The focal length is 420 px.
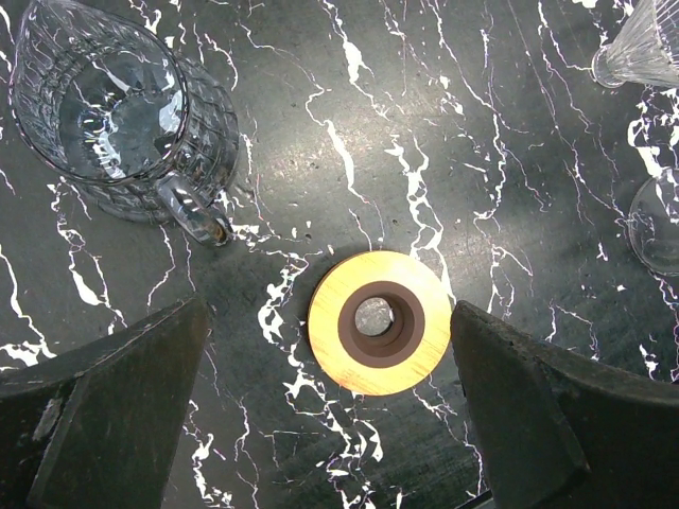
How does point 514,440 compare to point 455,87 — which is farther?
point 455,87

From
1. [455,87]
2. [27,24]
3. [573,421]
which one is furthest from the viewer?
[455,87]

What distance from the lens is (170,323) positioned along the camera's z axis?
11.7 cm

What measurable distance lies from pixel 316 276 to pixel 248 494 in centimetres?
16.9

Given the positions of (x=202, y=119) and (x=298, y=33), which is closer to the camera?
(x=202, y=119)

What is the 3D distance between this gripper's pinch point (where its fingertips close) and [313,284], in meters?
0.150

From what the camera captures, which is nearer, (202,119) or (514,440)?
(514,440)

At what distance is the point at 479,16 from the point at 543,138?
0.102 meters

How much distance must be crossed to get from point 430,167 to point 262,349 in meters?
0.179

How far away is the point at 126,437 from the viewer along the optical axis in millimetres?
93

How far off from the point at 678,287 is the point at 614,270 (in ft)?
0.204

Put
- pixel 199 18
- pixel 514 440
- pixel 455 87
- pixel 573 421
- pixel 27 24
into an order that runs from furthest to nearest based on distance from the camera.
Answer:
pixel 455 87
pixel 199 18
pixel 27 24
pixel 514 440
pixel 573 421

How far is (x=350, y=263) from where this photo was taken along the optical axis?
0.276 m

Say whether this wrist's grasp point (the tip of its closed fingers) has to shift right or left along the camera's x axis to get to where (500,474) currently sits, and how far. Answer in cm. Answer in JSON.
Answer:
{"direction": "right", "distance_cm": 4.4}

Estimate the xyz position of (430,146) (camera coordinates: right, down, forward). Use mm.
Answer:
(72, -81, 303)

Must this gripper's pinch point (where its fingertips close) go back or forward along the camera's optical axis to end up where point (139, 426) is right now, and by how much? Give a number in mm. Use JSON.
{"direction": "back", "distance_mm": 51}

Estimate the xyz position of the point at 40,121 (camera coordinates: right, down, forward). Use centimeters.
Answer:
(-14.2, -6.6, 20.0)

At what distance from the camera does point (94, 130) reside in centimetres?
27.1

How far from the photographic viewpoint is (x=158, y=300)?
285mm

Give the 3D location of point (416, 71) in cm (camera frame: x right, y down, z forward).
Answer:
(6.1, -13.4, 29.8)

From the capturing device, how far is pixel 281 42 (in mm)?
283

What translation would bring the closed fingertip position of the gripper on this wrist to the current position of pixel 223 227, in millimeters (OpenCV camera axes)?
(-56, -35, 74)

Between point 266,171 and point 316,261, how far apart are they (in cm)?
7.2

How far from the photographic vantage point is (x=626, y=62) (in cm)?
27.1

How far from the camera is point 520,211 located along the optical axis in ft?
1.039

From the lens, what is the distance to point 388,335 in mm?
300

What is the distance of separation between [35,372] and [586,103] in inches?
14.78
